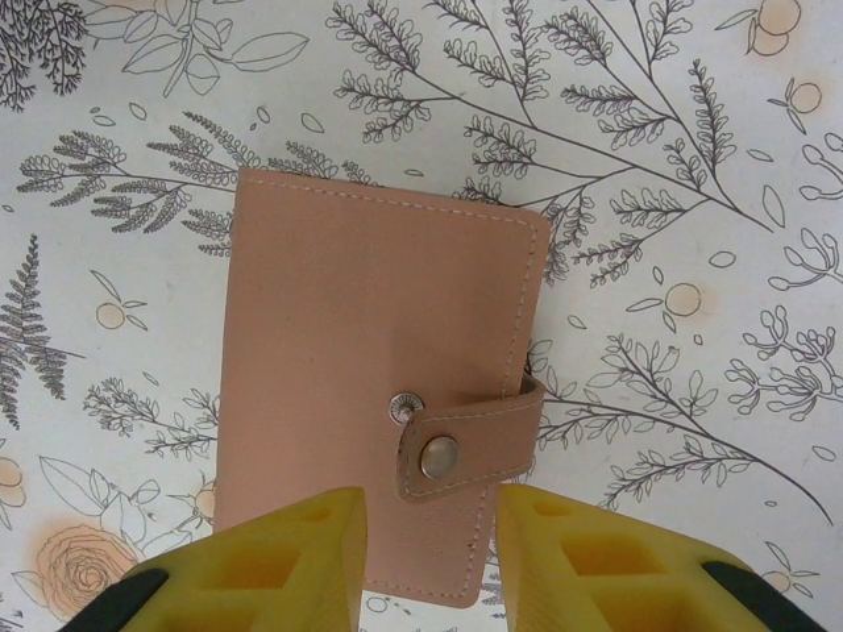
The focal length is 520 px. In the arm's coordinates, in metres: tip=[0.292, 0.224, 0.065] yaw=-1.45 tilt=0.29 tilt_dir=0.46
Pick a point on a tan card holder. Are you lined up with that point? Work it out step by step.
Tan card holder: pixel (382, 308)
Where the gripper would land: (438, 469)
Offset right in the picture ≈ -0.014 m
Offset up in the picture ≈ 0.032 m
Picture right, in the arm's axes = (cos(yaw), sin(yaw)) = (cos(-1.45), sin(-1.45)) = (0.121, -0.993)
Picture up, in the arm's axes = (-sin(yaw), cos(yaw)) = (0.993, 0.121)
Move = offset right × picture right + offset up × picture up = -0.014 × (0.121, -0.993) + 0.032 × (0.993, 0.121) = (0.030, 0.018) m
New position = tip + move = (0.292, 0.224) + (0.030, 0.018) = (0.322, 0.242) m
Length of the move = √(0.030² + 0.018²) = 0.035 m
Lined up (within 0.02 m)? 0.035 ≥ 0.02, so no
